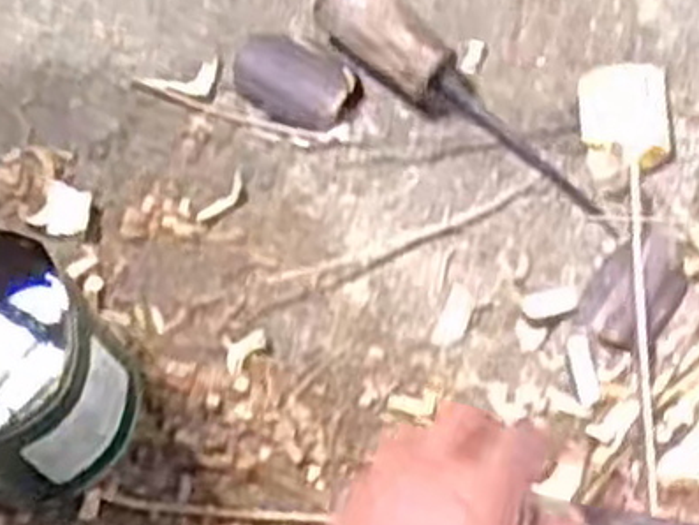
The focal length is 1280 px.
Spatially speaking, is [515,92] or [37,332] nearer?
[37,332]

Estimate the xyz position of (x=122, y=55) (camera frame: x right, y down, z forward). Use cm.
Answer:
(-13.0, -12.0, 75.6)

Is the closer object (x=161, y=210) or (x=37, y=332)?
(x=37, y=332)

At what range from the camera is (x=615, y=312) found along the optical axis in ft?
2.17

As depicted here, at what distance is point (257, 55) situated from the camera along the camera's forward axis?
750mm

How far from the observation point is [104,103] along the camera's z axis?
0.74 m

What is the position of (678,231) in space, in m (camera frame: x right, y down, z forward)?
(0.179, -0.017, 0.684)

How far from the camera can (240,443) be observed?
0.66 metres

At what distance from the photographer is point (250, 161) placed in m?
0.72

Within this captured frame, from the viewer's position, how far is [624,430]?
0.64 metres

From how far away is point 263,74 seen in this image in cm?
74.3

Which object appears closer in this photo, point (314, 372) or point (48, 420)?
point (48, 420)

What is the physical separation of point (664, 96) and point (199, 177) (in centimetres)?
26.6

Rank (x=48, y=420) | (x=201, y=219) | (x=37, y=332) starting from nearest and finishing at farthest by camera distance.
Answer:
(x=48, y=420) → (x=37, y=332) → (x=201, y=219)

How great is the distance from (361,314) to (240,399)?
0.251 feet

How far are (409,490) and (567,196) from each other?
0.27 meters

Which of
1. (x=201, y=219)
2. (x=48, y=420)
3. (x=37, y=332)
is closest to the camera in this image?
(x=48, y=420)

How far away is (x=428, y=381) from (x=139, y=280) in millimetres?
165

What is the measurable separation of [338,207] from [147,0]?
179 mm

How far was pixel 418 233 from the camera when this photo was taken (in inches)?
27.53

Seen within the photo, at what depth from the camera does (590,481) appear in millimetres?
634

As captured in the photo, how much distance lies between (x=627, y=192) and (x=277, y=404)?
0.720ft

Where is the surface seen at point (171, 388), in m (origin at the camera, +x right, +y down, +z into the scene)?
(-0.090, 0.064, 0.674)
